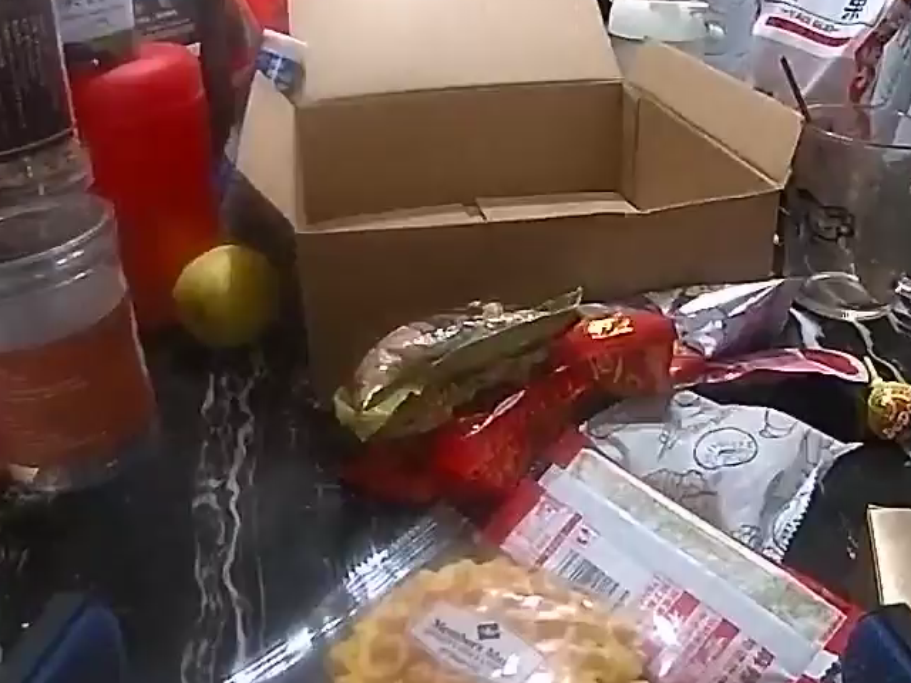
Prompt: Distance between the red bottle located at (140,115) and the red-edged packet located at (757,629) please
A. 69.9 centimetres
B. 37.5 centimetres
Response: B

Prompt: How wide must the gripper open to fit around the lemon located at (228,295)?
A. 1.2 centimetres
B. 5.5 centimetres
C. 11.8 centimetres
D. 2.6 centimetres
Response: B

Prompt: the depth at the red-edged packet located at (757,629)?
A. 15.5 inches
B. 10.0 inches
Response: B

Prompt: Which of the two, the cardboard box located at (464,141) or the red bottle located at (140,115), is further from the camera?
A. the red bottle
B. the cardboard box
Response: B

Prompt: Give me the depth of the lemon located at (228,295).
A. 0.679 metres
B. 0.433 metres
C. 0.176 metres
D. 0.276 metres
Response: B

